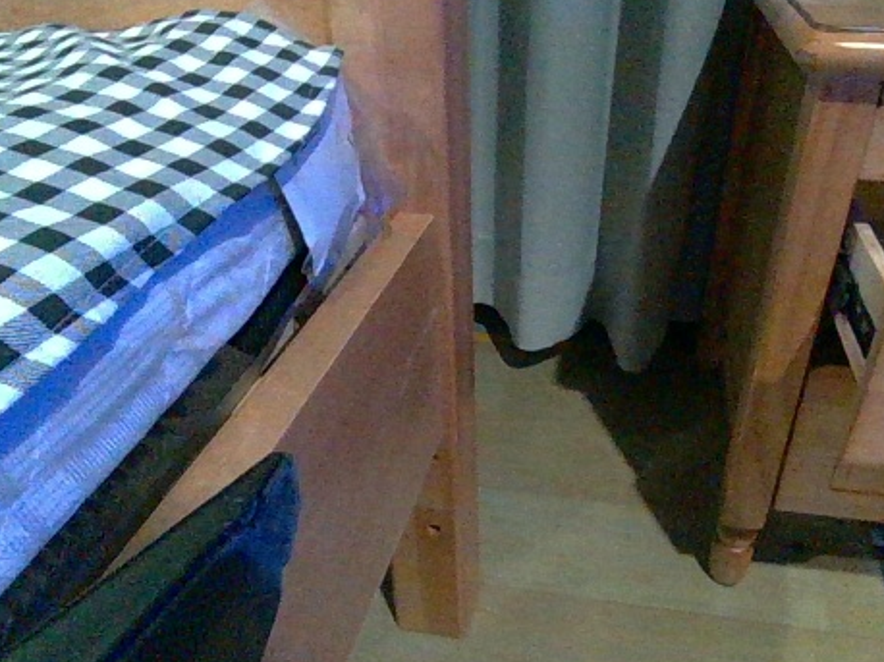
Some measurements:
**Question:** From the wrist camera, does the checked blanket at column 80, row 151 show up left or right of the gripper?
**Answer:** Hmm, left.

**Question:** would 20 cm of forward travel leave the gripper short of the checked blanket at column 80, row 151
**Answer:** No.

